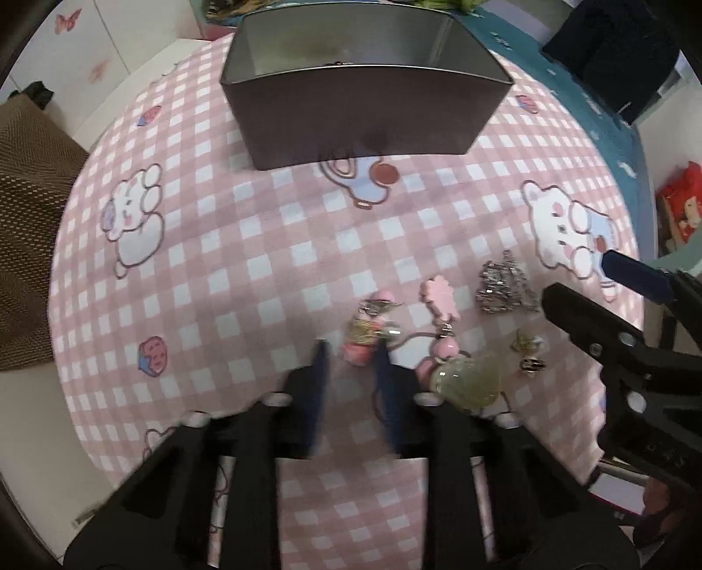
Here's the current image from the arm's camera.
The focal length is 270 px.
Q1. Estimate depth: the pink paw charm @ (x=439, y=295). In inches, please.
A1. 5.3 inches

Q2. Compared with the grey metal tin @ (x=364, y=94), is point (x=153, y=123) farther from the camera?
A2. yep

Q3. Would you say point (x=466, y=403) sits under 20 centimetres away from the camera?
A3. yep

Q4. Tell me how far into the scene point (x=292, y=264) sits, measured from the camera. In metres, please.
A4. 0.136 metres

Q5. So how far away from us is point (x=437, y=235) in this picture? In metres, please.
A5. 0.144 metres

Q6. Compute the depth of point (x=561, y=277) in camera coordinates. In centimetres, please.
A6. 14.6 centimetres

